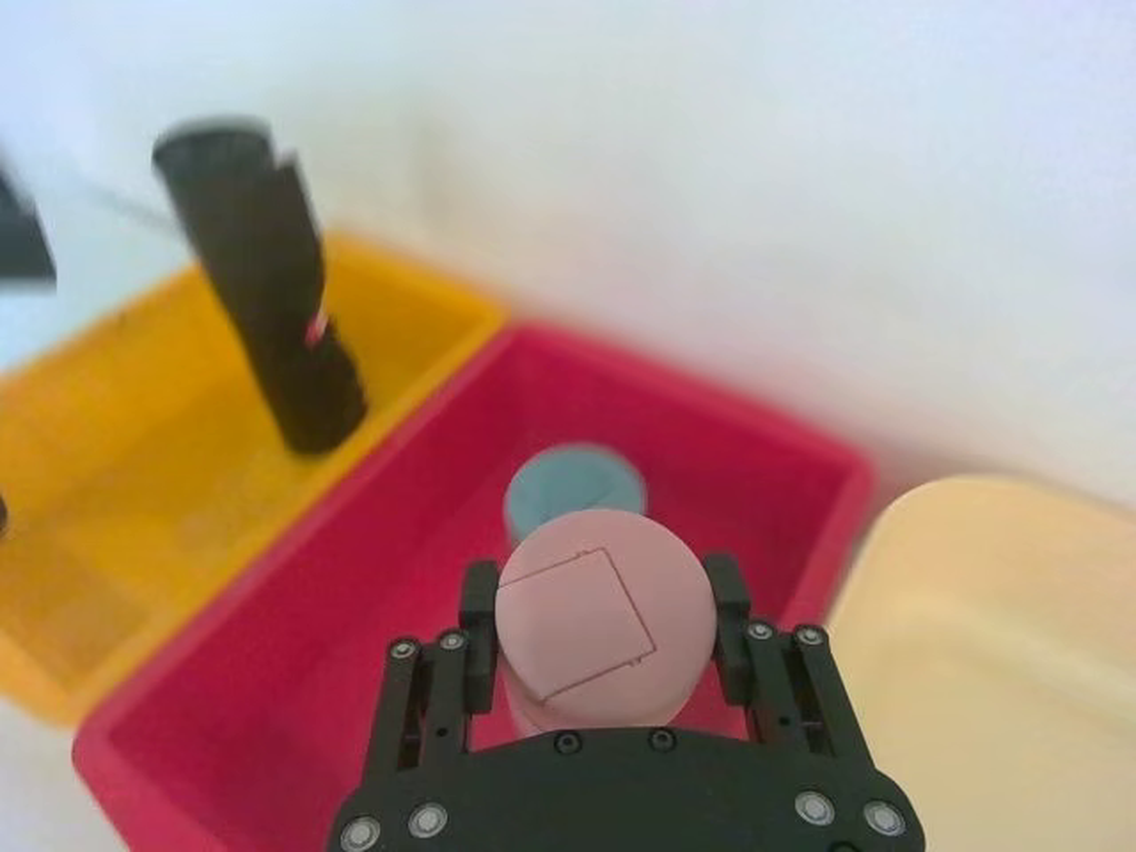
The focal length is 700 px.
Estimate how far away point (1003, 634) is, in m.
0.27
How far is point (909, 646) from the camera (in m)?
0.27
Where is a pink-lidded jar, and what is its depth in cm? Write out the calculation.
Pixel: (604, 613)
Opposite edges: (495, 624), (715, 612)
Span in the image = √((715 − 495)² + (624 − 612)²) = 220 px
Real span ≈ 4.7 cm
Distance = focal length × real span ÷ span in the image = 700 × 4.7 ÷ 220 = 15.0 cm
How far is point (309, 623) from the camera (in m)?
0.28
